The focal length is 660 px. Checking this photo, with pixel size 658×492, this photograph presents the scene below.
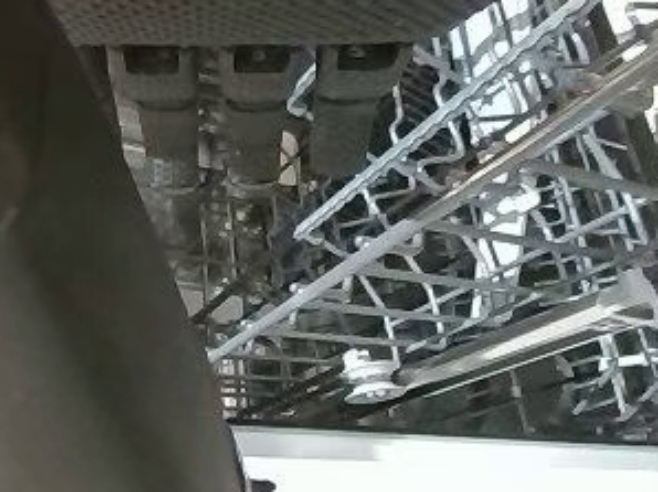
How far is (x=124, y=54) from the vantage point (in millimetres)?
124

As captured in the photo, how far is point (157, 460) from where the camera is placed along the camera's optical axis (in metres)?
0.06

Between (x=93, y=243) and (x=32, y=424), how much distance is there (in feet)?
0.06

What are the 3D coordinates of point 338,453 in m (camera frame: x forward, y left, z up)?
(0.297, -0.004, -0.092)

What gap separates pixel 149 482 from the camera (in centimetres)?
6.3

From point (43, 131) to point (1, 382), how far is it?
0.82 inches

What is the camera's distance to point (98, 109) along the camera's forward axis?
60mm

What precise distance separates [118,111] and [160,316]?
0.306 ft

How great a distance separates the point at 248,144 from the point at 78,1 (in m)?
0.09

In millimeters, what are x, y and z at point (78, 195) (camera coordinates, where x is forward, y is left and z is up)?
(54, 21, 4)

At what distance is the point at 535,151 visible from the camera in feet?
0.67

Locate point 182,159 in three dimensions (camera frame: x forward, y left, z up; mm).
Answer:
(168, 37, 22)

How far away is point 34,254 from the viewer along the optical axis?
0.05 meters

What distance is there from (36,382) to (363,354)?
0.34m

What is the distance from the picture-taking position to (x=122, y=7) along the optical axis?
3.01 inches

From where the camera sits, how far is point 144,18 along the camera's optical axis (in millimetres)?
81

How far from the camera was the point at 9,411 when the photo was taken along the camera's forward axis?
52mm

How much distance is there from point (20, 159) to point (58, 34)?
1.4cm
